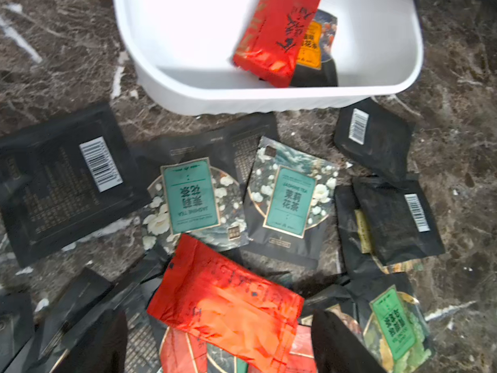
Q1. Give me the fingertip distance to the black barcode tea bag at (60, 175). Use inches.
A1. Close to 5.9 in.

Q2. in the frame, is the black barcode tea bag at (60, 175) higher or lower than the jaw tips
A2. The black barcode tea bag at (60, 175) is higher in the frame.

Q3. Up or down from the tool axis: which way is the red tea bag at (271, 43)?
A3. It's up.

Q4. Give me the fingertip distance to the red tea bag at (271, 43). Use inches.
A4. Close to 8.3 in.

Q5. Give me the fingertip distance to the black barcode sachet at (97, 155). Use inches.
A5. Close to 5.8 in.

